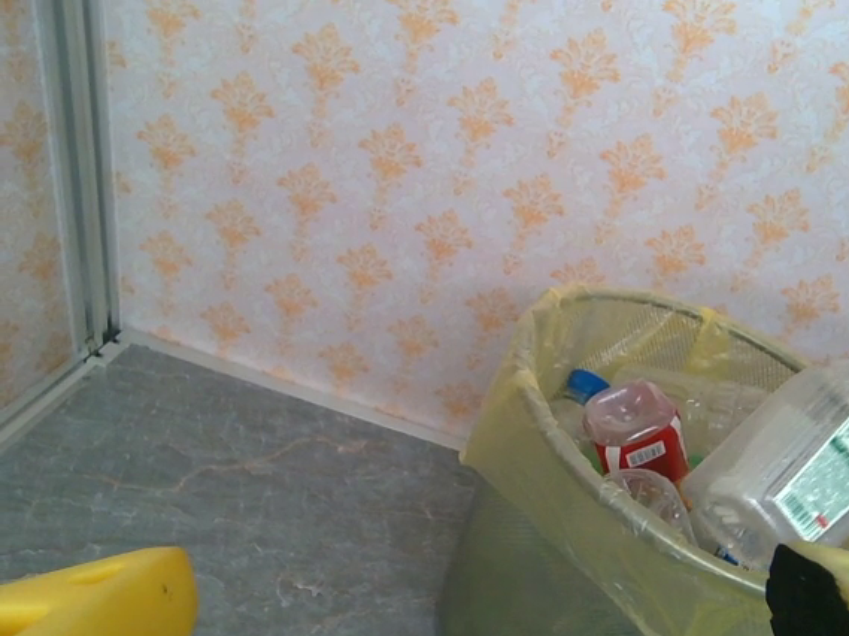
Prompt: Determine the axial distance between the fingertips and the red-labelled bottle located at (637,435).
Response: About 0.247 metres.

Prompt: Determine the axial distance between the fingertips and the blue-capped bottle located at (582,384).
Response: About 0.334 metres.

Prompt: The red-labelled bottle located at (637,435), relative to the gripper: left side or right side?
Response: Right.

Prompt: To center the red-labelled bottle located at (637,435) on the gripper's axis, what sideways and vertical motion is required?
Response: 0.101 metres to the right; 0.134 metres down.

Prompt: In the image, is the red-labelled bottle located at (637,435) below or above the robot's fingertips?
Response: Above.

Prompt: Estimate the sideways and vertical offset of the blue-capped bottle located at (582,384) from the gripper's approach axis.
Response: 0.081 metres to the right; 0.145 metres down.

